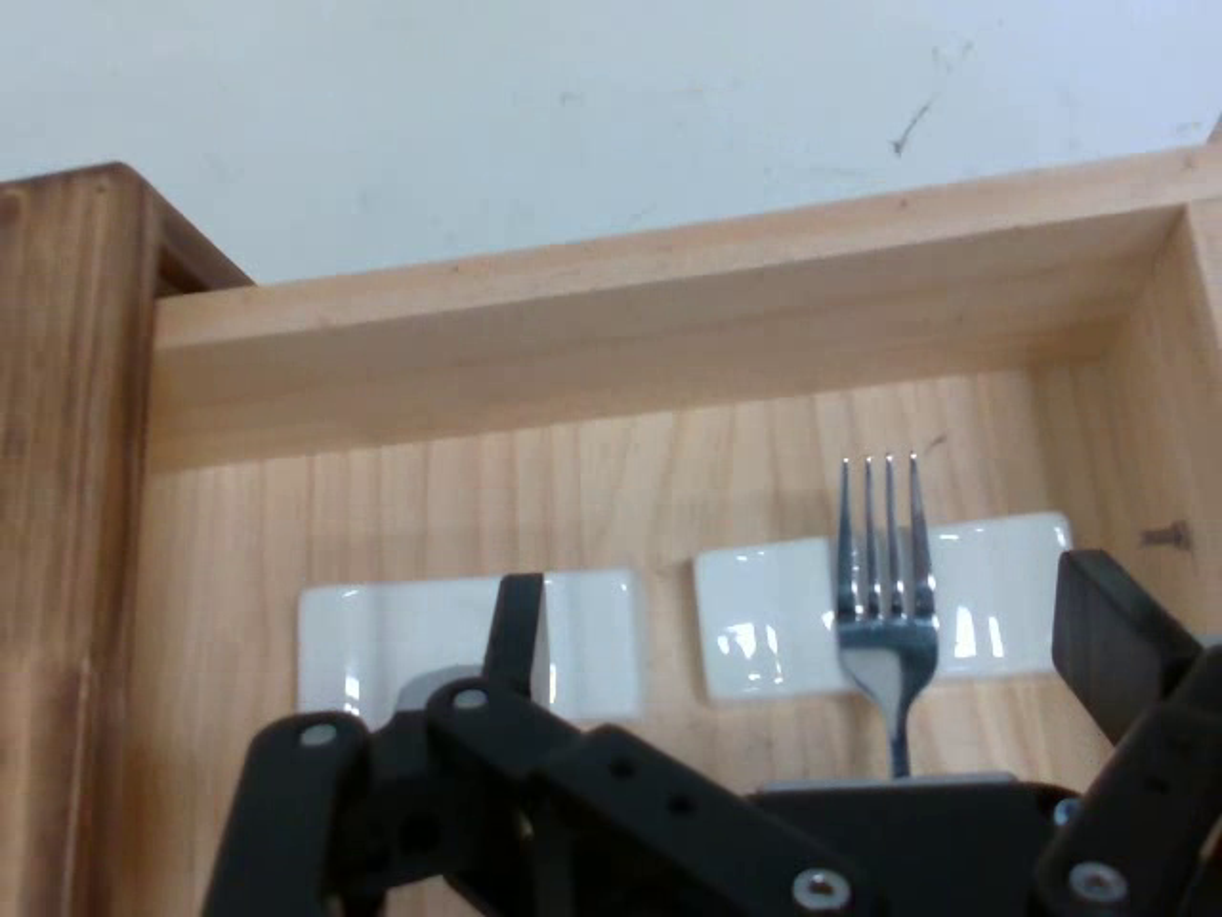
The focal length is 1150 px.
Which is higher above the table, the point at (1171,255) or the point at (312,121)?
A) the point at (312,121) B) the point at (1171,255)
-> B
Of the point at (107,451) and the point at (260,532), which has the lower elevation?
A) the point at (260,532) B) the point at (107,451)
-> A
